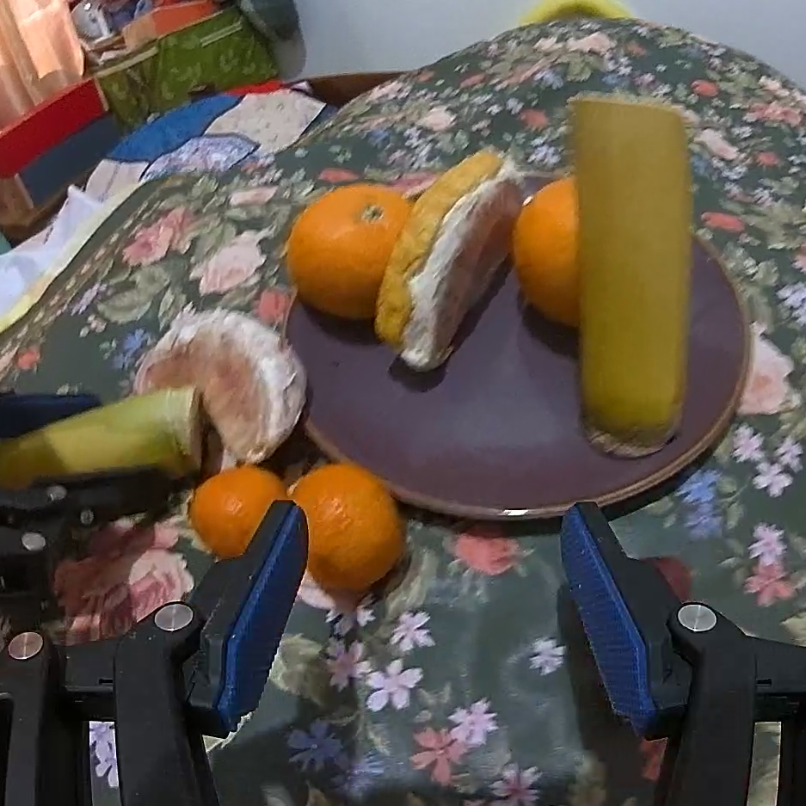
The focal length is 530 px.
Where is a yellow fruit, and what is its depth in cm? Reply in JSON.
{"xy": [353, 514], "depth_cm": 14.1}
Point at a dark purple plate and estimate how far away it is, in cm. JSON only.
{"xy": [477, 437], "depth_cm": 18.6}
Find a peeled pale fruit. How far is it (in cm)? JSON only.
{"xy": [248, 375], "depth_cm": 17.9}
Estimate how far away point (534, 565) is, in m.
0.152
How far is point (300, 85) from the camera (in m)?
0.909
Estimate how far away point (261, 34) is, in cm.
136.8
